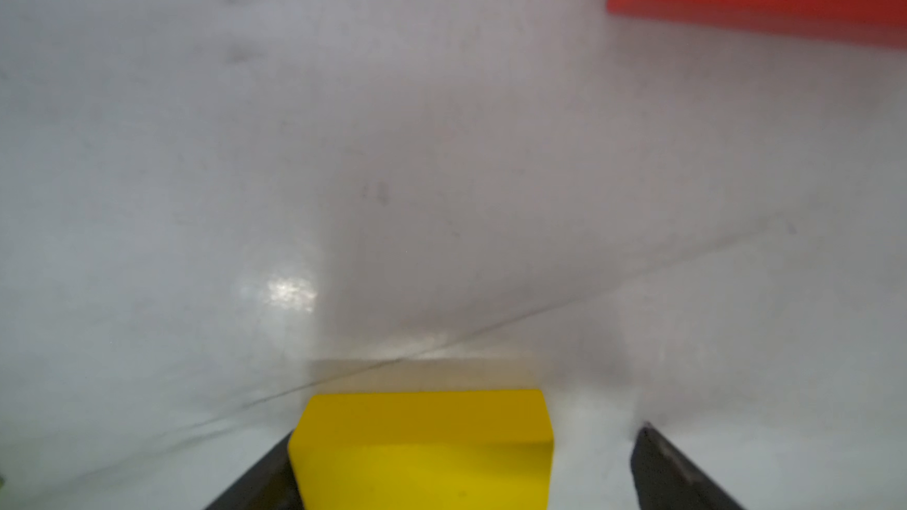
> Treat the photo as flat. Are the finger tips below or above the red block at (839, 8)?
below
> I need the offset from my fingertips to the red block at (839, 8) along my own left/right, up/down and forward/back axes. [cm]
right 5.1 / up 9.3 / back 0.6
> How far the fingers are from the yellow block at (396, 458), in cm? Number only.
2.3
